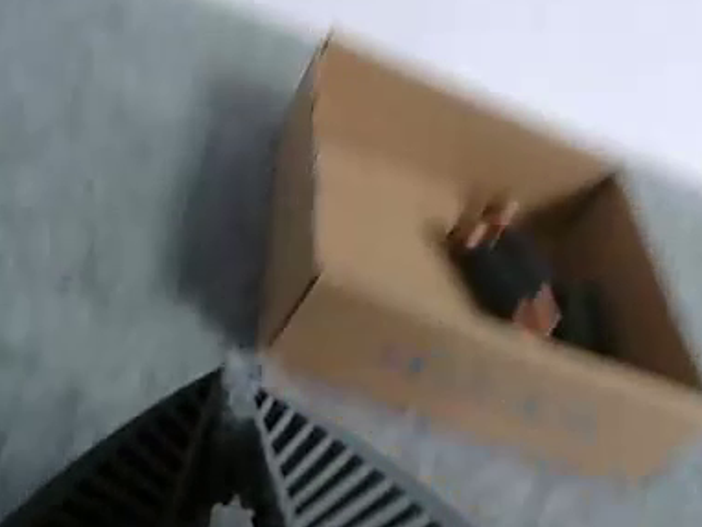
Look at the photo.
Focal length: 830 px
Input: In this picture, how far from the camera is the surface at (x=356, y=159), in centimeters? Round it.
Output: Roughly 39 cm.
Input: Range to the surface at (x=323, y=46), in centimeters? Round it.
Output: Roughly 35 cm.
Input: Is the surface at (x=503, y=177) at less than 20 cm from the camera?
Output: No.
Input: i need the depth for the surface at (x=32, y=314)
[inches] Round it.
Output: Roughly 10 in.
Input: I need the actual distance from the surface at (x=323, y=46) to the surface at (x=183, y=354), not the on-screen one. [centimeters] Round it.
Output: Roughly 16 cm.
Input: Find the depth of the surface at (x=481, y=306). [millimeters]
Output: Roughly 356 mm.
